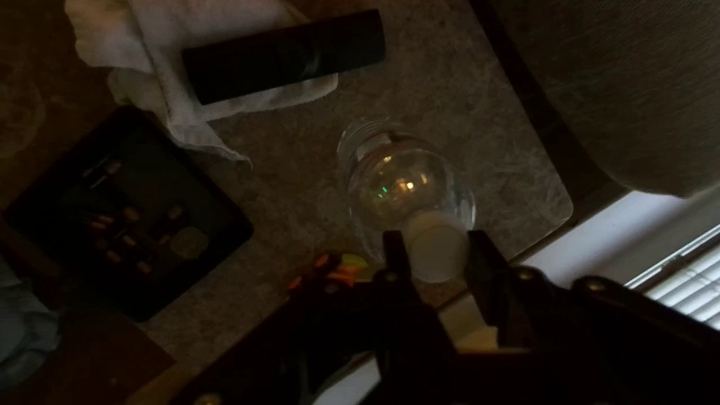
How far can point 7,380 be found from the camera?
0.634 metres

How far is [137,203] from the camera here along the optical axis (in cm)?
44.5

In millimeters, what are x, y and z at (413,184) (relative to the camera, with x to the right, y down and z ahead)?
(25, -10, 201)

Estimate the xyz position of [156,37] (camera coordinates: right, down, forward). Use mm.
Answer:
(-174, -142, 350)

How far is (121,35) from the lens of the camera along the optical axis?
334 mm

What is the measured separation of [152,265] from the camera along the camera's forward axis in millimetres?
469

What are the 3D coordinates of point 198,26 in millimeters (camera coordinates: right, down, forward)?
(-142, -155, 359)

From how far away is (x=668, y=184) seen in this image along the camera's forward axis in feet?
1.378

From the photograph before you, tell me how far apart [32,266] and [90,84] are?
401 millimetres

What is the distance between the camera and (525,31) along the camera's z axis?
0.393 metres

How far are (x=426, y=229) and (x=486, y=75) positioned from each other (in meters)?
0.347

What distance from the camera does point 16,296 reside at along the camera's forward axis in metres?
0.588

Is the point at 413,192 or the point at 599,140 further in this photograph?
the point at 599,140

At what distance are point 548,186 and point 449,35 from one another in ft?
0.729

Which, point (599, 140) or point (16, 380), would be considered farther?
point (16, 380)

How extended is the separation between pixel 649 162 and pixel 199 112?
0.447 m

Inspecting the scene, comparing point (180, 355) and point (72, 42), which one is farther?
point (180, 355)

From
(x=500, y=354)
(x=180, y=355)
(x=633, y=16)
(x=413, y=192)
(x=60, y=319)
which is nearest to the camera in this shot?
(x=500, y=354)

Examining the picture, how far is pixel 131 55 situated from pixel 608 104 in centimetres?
42.8

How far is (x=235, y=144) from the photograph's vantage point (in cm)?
44.9

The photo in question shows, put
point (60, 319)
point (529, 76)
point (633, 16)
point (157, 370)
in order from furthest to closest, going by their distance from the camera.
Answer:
point (157, 370) → point (60, 319) → point (529, 76) → point (633, 16)

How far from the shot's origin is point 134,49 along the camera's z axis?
0.349 m

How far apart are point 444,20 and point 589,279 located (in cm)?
37.7
